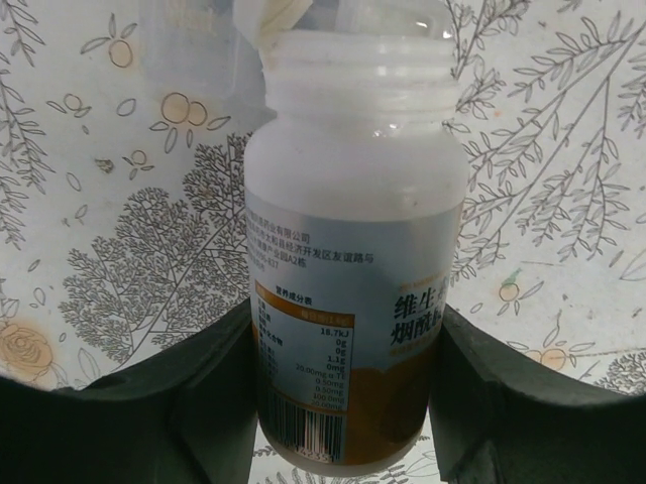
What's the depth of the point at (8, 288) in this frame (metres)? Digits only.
0.198
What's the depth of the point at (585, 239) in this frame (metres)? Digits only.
0.161
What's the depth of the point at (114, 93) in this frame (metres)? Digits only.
0.159
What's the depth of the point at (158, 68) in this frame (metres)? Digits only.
0.153
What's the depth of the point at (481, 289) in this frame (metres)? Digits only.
0.174
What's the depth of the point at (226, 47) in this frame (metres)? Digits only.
0.148
